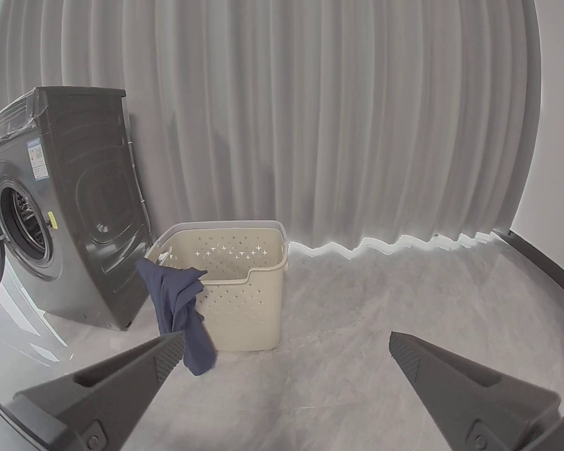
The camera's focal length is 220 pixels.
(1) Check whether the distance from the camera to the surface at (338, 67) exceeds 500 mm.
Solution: Yes
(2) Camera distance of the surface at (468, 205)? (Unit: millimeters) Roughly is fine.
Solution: It's 1027 mm away.
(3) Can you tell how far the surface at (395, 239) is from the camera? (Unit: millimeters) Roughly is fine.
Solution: Close to 1135 mm.
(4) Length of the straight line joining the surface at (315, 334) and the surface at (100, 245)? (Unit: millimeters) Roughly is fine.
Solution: Around 780 mm.
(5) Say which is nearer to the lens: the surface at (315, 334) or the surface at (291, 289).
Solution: It's the surface at (315, 334).
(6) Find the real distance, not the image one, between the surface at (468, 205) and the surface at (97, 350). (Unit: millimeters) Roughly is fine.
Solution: 1882 mm or so.
